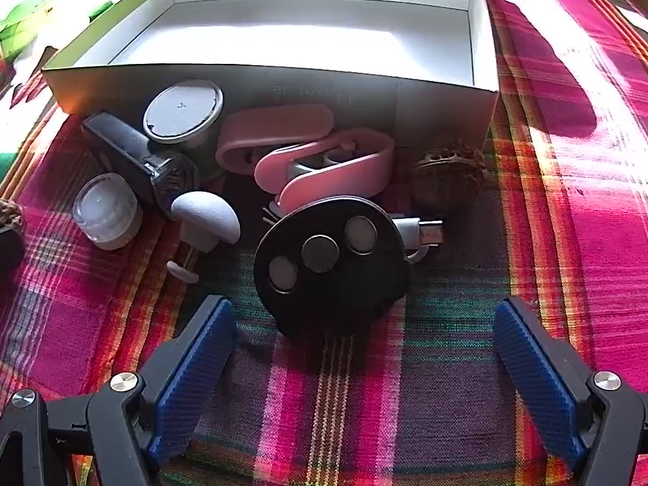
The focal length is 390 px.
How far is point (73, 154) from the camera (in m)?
0.168
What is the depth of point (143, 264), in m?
0.130
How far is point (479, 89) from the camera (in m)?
0.132
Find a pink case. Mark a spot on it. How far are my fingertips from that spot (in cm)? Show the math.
Where the fingertips would meet: at (363, 306), depth ≈ 12.9 cm
Pink case: at (249, 129), depth ≈ 13.9 cm
Forward = object depth − fingertip depth = 13.9 − 12.9 = 1.0 cm
Right of the fingertips ≈ -4.2 cm
Down from the fingertips ≈ -6.2 cm
Straight-line distance = √(forward² + right² + down²) = √(1.0² + (-4.2)² + (-6.2)²) = 7.6 cm
